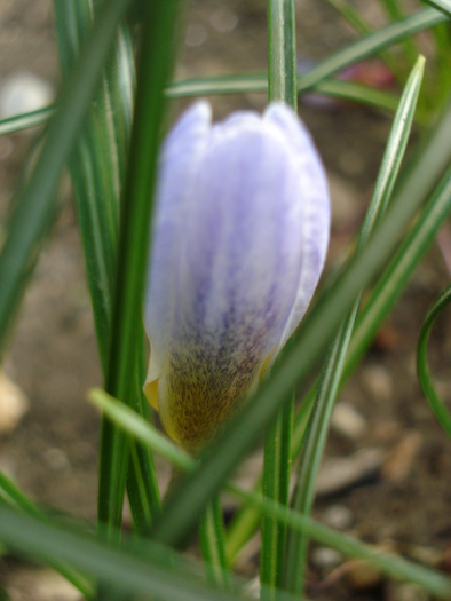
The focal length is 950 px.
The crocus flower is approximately 18 mm in width.
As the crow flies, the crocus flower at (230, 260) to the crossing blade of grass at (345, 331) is 21 mm.
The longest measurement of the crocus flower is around 38 mm.
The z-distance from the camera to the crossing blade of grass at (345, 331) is 115 mm.
